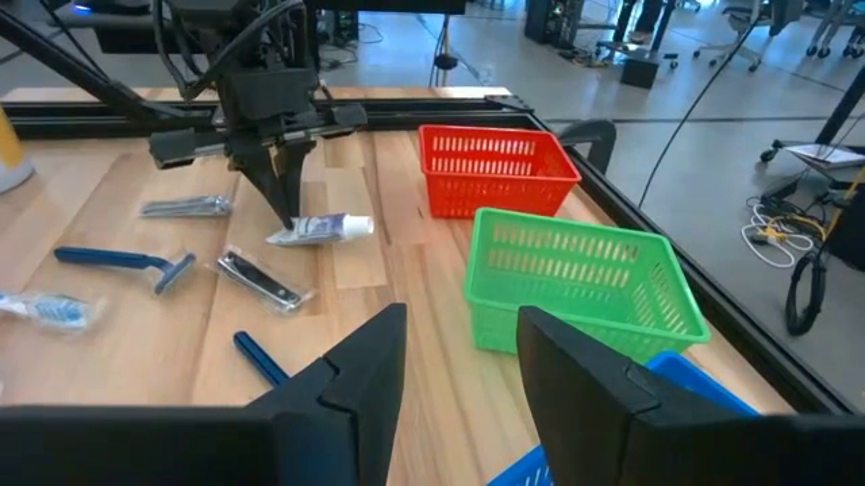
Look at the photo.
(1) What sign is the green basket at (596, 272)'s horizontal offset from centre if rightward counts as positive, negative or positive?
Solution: positive
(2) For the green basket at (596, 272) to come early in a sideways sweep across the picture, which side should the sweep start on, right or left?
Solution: right
